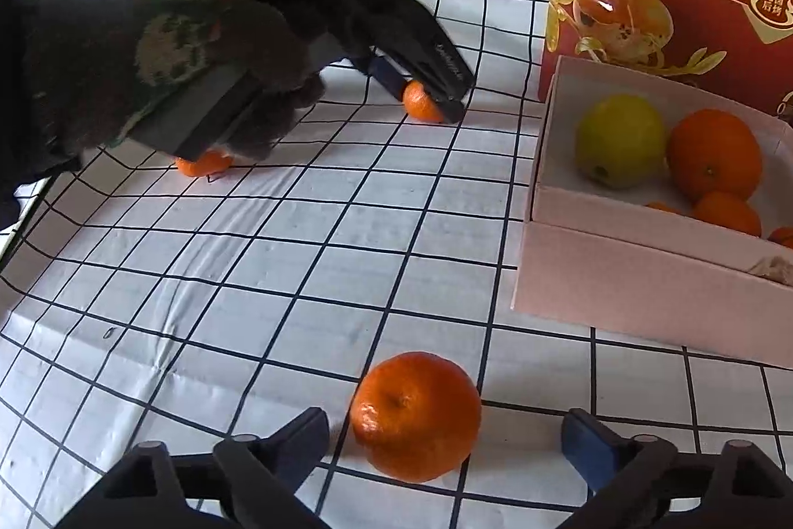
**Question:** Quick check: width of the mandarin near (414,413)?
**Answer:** It's about 3.9 cm across.

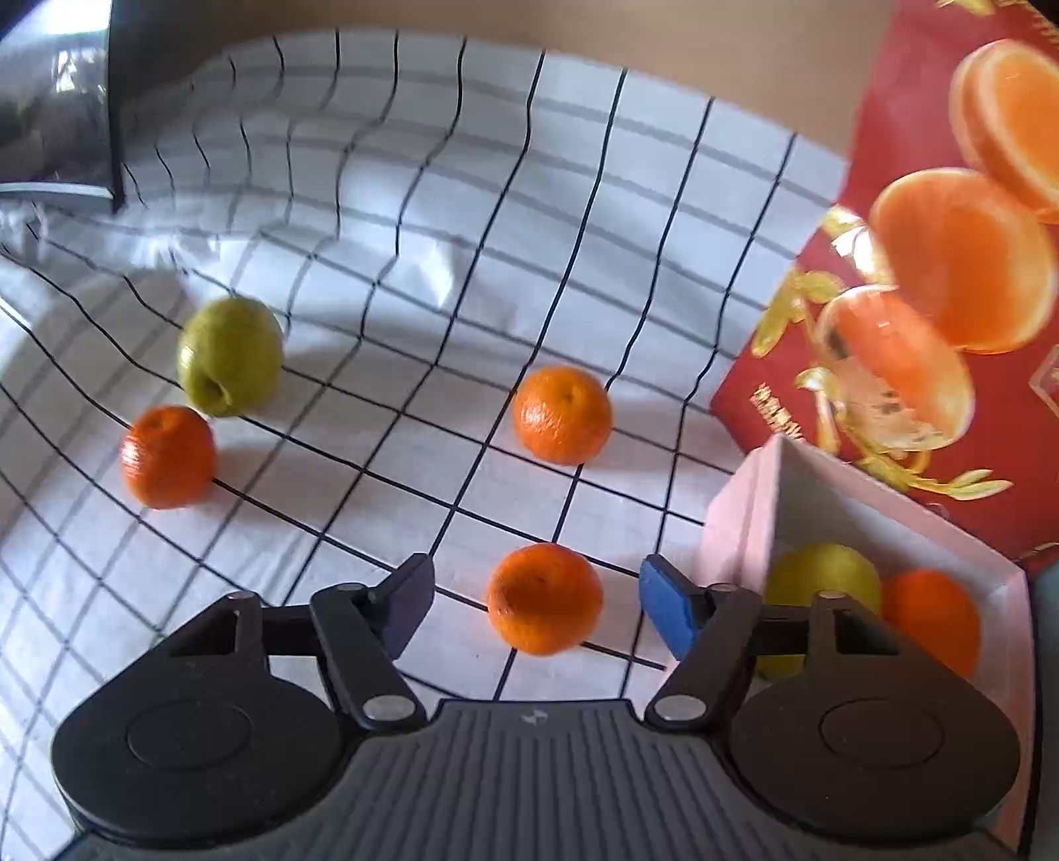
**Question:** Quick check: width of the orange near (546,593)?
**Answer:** It's about 4.2 cm across.

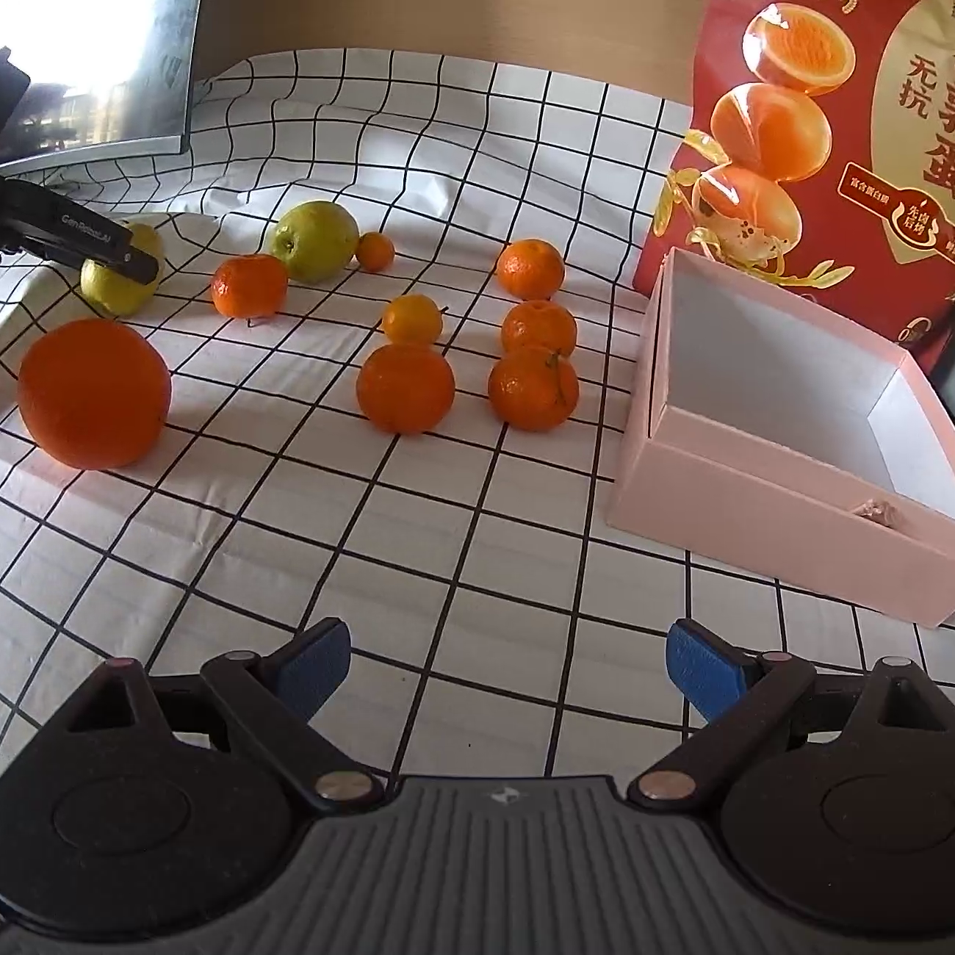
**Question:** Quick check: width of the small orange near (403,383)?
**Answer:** It's about 4.5 cm across.

